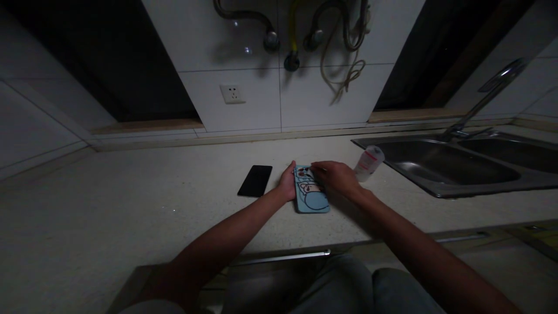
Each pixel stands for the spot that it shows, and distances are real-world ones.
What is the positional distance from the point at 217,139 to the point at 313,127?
0.496 meters

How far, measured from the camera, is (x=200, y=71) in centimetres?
49.0

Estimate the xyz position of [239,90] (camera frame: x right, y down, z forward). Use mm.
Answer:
(-150, -355, 540)

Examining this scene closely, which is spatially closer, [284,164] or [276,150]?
[284,164]

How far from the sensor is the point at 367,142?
66.8 centimetres

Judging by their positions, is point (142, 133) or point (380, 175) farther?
point (142, 133)

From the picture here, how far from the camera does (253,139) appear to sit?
0.695 meters

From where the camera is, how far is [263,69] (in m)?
0.501

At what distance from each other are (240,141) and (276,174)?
0.359 metres

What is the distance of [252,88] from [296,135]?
0.341 meters

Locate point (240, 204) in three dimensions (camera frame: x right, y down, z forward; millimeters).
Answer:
(-93, 162, 352)

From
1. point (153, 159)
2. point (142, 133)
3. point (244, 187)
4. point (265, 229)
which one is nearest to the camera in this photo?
point (265, 229)

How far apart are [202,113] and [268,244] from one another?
2.157 feet

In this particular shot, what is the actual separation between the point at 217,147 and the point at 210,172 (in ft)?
0.791

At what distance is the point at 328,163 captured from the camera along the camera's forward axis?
324 mm

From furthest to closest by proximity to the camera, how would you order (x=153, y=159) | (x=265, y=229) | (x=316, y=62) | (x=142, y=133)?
(x=142, y=133), (x=153, y=159), (x=316, y=62), (x=265, y=229)

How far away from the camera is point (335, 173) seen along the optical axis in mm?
303

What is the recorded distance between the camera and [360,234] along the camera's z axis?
0.902 feet

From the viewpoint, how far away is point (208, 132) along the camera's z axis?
663 millimetres

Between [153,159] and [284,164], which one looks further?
[153,159]

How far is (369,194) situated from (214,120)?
2.186 ft

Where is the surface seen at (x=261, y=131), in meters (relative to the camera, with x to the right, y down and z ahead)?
(-0.074, -0.174, 0.681)

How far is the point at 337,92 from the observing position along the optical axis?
57.5 cm
